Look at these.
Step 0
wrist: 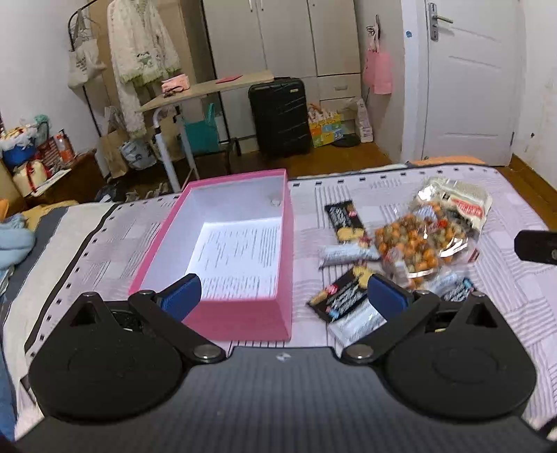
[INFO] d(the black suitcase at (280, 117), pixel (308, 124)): 0.19 metres
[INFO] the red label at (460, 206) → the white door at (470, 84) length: 1.24 metres
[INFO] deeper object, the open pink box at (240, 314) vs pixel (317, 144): pixel (317, 144)
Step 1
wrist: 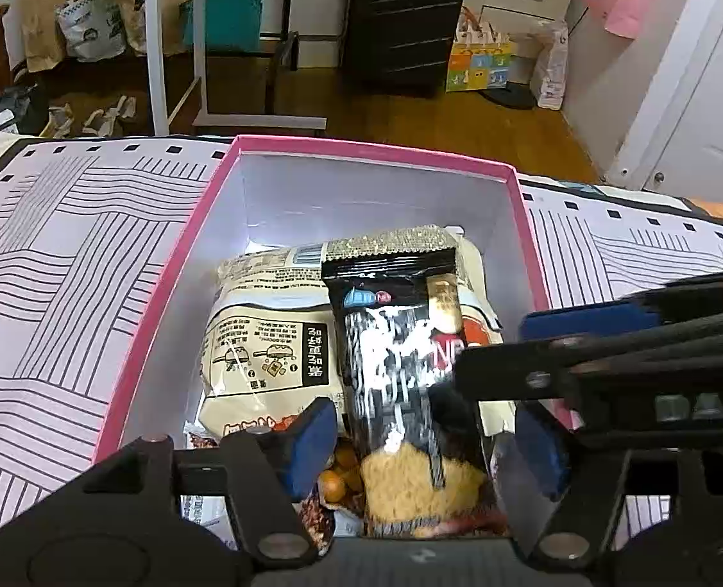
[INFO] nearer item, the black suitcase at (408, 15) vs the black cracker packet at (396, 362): the black cracker packet
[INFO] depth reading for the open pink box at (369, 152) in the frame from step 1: 0.33 metres
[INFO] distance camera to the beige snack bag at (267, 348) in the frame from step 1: 0.22 metres
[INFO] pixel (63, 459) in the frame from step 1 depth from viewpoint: 0.25 metres
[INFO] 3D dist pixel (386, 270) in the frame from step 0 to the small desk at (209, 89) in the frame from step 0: 0.91 metres
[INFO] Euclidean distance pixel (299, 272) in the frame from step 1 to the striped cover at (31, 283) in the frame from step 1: 0.27 metres
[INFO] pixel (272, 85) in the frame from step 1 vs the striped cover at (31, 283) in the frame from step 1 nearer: the striped cover at (31, 283) in the frame from step 1
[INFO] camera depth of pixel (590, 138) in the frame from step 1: 1.41 metres
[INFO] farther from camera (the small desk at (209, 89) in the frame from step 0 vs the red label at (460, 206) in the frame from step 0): the small desk
